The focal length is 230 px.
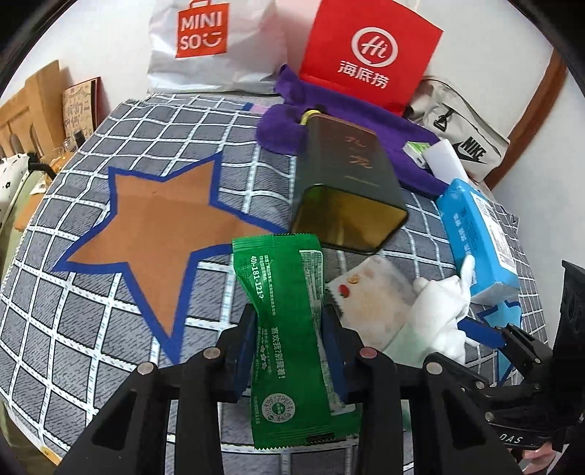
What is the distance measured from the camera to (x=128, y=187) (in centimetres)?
16.4

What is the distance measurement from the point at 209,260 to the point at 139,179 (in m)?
0.118

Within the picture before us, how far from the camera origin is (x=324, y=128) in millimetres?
173

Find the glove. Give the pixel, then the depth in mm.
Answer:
(439,306), 150 mm

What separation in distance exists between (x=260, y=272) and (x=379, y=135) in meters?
0.351

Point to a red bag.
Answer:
(368, 57)

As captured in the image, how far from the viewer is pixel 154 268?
0.138 meters

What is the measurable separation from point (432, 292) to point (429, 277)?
0.145ft

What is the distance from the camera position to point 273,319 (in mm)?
116

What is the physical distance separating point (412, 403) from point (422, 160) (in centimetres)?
37.0

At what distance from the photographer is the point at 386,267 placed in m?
0.187

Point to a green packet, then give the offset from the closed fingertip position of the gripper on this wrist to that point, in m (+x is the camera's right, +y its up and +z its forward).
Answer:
[289, 329], offset (0.000, -0.005, -0.016)

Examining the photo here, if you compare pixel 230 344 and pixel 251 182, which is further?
pixel 251 182

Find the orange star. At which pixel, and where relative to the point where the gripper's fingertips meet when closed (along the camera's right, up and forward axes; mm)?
[160,234], offset (-98, 50, 21)

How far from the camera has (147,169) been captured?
18.0 centimetres

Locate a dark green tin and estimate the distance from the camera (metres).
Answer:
[348,189], 0.133 metres

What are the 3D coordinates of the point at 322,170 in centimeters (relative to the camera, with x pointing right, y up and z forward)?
(2.2, 5.4, 13.8)

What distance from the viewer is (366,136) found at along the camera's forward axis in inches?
7.36

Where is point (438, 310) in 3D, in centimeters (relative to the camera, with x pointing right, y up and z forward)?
(12.1, -4.6, 14.8)

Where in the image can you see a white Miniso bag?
(208, 41)

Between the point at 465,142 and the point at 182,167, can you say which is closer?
the point at 182,167

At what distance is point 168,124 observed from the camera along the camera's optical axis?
0.225m

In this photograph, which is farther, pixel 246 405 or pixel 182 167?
pixel 182 167
